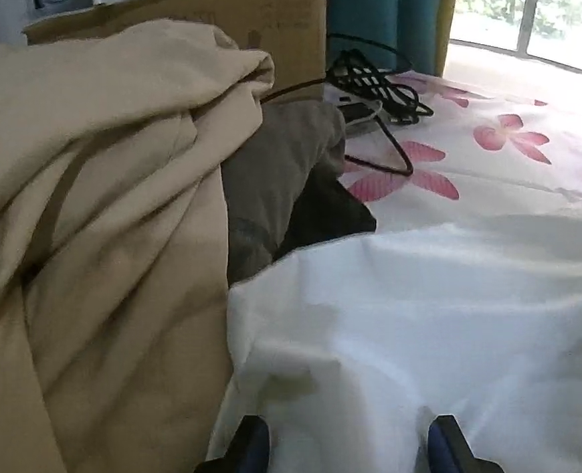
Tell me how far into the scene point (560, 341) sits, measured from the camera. 12.1 cm.
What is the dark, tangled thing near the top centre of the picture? A bundled black cable
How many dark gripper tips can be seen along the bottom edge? Two dark gripper tips can be seen.
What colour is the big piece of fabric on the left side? The fabric on the left is beige.
